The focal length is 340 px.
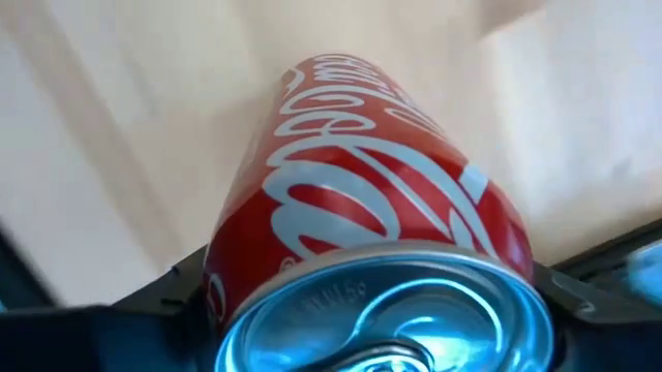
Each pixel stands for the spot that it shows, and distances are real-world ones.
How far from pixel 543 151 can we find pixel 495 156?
0.035 m

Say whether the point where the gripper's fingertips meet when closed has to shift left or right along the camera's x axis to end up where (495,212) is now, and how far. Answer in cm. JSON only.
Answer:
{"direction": "right", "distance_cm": 2.0}

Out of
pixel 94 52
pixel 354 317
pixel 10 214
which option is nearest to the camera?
pixel 354 317

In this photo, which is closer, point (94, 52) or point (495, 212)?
point (495, 212)

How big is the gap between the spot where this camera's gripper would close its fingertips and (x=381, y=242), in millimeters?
55

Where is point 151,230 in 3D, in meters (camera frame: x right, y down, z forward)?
(-0.120, 0.029, 0.223)

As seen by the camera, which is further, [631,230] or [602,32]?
[631,230]

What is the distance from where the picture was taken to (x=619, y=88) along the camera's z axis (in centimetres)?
22.5

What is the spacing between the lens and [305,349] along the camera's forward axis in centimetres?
6.1

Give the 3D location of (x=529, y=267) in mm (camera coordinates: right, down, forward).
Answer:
(38, 15, 64)

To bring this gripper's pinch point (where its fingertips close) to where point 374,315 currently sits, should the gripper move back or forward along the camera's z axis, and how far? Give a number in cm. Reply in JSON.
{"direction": "back", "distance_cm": 5.0}

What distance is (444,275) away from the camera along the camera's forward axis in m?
0.056

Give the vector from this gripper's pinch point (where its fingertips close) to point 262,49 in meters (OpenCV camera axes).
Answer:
(-0.051, -0.101, 0.089)

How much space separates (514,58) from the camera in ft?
0.699

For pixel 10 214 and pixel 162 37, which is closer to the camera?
pixel 162 37

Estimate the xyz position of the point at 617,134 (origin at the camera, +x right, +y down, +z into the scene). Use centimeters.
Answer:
(20.3, -3.7, 23.4)

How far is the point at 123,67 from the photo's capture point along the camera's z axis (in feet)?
0.637

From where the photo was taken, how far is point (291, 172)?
61 mm

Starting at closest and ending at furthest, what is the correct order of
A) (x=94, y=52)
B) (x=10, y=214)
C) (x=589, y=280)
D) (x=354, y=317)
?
(x=354, y=317) < (x=94, y=52) < (x=10, y=214) < (x=589, y=280)

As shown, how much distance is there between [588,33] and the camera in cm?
21.3

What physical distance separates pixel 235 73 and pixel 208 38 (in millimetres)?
24

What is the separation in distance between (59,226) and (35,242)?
0.067 feet

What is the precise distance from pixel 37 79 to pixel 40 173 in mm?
57

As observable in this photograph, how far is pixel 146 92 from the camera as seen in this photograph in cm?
19.9

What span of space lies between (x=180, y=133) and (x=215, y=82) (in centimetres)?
3.9

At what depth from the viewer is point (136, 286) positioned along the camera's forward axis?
23.3cm
